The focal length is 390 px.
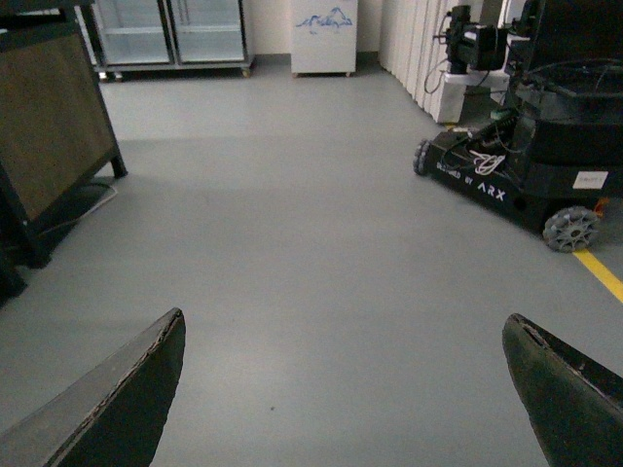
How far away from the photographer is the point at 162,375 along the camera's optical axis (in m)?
0.086

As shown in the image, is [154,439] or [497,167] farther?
[497,167]

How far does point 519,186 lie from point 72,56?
1537 millimetres

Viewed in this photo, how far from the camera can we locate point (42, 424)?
0.062m

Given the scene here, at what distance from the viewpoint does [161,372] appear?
3.35 inches

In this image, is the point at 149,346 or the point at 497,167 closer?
the point at 149,346

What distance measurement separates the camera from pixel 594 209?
1.117 meters

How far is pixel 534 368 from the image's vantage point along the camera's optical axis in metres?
0.087

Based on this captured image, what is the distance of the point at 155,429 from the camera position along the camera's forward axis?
3.33 inches

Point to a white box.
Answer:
[325,34]

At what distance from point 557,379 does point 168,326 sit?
85mm

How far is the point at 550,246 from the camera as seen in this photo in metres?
1.168

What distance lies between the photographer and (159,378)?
84mm

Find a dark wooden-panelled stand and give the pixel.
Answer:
[49,127]

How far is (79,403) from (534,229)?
1316mm

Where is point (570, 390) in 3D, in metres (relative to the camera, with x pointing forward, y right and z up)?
(0.077, 0.052, -0.031)

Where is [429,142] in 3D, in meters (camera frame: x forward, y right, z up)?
(1.496, 0.458, 0.370)

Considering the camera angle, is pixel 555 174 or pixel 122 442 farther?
pixel 555 174
